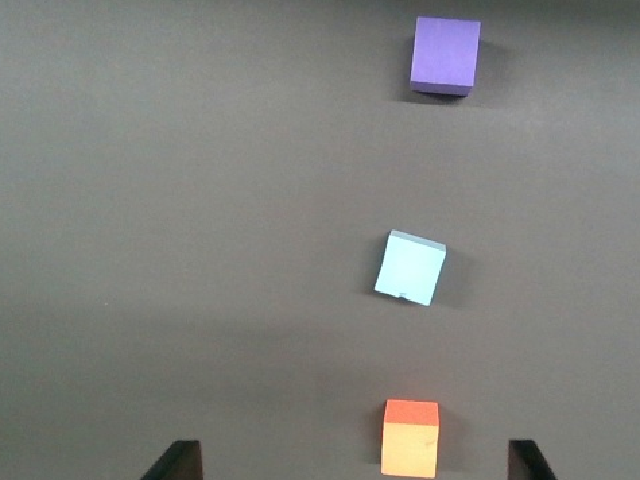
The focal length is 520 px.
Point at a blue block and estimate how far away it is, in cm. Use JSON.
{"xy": [412, 259], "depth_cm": 53.7}
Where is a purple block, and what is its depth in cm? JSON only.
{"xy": [446, 42], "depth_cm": 50.2}
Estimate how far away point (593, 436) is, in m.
0.615
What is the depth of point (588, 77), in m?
0.547
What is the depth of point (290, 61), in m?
0.569
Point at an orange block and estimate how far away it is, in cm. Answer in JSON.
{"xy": [410, 428], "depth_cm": 56.8}
